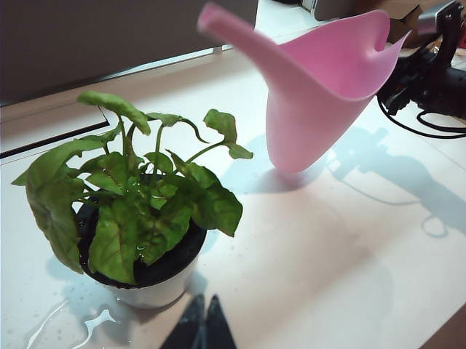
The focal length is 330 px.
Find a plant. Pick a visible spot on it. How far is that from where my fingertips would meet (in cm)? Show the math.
Where the fingertips would meet: pixel (206, 307), depth ~ 9.5 cm
Plant: pixel (139, 211), depth ~ 25.7 cm
Forward = object depth - fingertip depth = 25.7 - 9.5 = 16.2 cm
Right of the fingertips ~ -6.8 cm
Down from the fingertips ~ -1.0 cm
Distance = sqrt(forward**2 + right**2 + down**2) = sqrt(16.2**2 + (-6.8)**2 + (-1.0)**2) = 17.6 cm
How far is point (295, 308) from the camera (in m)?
0.426
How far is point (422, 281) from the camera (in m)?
0.467
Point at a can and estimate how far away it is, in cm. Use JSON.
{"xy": [320, 94], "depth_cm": 37.0}
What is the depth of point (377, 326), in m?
0.420
